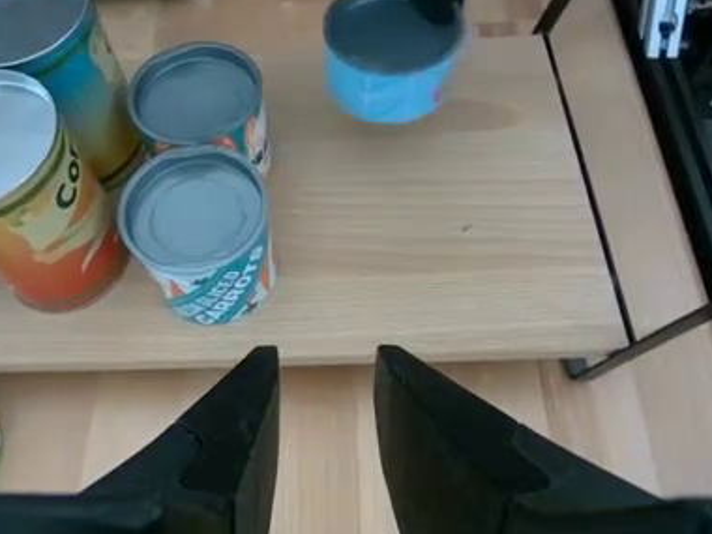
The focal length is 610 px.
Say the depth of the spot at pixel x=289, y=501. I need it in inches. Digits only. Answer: 11.6
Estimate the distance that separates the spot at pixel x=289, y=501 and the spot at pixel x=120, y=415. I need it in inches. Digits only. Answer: 3.9
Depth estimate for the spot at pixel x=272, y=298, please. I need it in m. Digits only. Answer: 0.295
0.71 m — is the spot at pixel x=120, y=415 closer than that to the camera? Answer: yes
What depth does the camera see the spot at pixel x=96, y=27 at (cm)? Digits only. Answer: 25.8
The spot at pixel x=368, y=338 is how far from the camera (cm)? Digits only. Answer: 28.9
